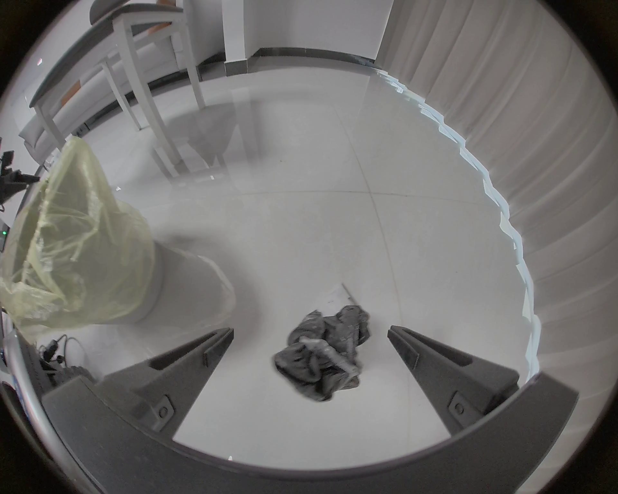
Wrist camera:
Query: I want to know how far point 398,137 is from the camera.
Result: Estimated at 50.8cm.
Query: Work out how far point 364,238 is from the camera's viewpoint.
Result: 32.3cm, roughly.
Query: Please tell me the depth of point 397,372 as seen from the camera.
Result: 23.2cm.
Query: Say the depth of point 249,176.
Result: Depth: 35.4cm.
